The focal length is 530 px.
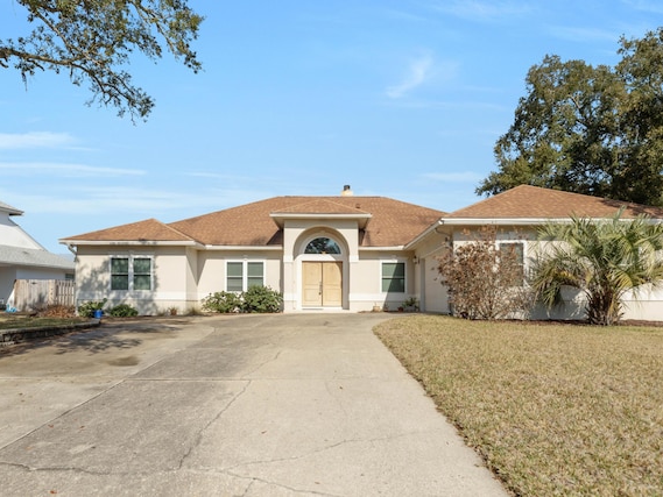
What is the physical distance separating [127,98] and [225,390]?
852 cm

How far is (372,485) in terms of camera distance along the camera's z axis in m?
4.26

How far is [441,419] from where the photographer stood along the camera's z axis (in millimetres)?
5937

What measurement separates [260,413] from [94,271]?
1835 cm

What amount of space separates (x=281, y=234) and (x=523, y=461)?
801 inches

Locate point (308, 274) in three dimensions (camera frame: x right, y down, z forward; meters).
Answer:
(-1.03, 1.14, 23.35)

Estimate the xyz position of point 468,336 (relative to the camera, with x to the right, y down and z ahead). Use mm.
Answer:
(3043, 1962, 11654)

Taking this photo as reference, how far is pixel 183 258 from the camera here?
21.9m

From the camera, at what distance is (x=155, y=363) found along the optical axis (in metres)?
9.39

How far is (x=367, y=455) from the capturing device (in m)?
4.90

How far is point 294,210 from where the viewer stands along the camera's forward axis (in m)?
21.5

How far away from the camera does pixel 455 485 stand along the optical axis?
427 centimetres

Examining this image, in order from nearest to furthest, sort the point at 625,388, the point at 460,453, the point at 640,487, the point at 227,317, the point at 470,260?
1. the point at 640,487
2. the point at 460,453
3. the point at 625,388
4. the point at 470,260
5. the point at 227,317

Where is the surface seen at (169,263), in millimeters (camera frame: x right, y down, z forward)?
(-6729, 632, 21913)

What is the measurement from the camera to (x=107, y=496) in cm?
409

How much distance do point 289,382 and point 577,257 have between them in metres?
11.2

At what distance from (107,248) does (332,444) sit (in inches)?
764

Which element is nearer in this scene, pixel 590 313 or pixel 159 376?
pixel 159 376

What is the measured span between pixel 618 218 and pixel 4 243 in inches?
1225

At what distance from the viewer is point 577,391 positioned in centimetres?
673

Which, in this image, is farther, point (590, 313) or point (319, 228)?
point (319, 228)

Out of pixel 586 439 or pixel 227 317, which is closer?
pixel 586 439

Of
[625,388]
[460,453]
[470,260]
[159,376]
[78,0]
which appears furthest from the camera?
[470,260]
